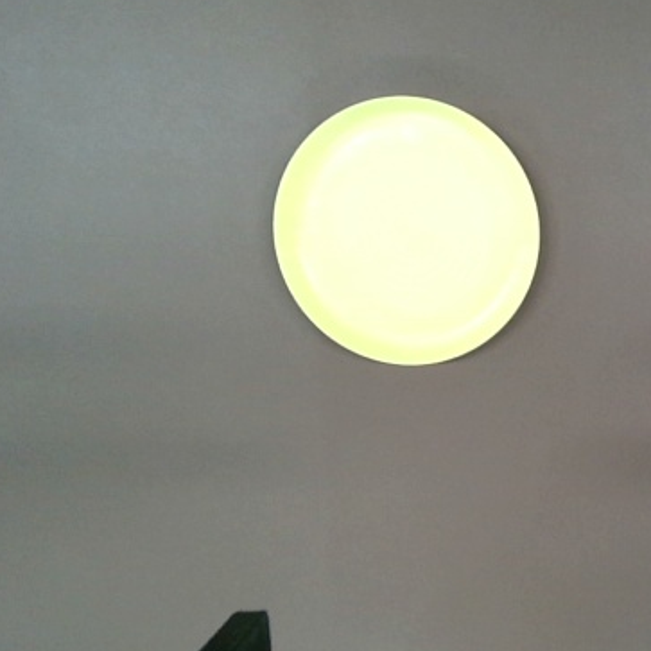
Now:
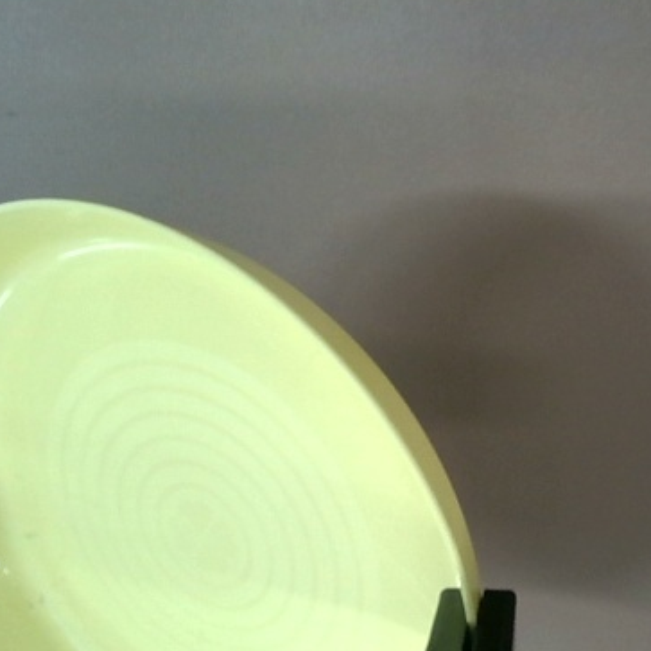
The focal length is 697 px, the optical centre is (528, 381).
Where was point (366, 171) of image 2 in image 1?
[251, 148]
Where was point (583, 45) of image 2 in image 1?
[372, 80]
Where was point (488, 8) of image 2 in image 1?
[321, 61]
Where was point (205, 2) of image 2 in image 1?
[151, 53]
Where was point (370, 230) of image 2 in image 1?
[252, 183]
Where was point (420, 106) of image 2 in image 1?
[284, 111]
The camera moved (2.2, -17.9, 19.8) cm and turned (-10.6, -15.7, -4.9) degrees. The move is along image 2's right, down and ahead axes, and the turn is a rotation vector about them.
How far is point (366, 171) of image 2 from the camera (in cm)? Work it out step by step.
Match in image 1: (251, 148)
Lens distortion: small
Corrected for the turn = (251, 148) rotated by (10.6, 15.7, 4.9) degrees = (468, -1)
Shift in y = -1 − 171 = -172 px
Pixels from centre = -1 − 381 = -382 px
Depth = (focal length × move down − pixels from centre × move ahead) / shift = (697 × (-17.9) − (-382) × 19.8) / (-172) = (-12476.3 − (-7563.6)) / (-172) = -4912.7 / (-172) = 28.6 cm
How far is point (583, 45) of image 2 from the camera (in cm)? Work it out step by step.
Match in image 1: (372, 80)
Lens distortion: small
Corrected for the turn = (372, 80) rotated by (10.6, 15.7, 4.9) degrees = (594, -86)
Shift in y = -86 − 45 = -131 px
Pixels from centre = -86 − 381 = -467 px
Depth = (focal length × move down − pixels from centre × move ahead) / shift = (697 × (-17.9) − (-467) × 19.8) / (-131) = (-12476.3 − (-9246.6)) / (-131) = -3229.7 / (-131) = 24.7 cm
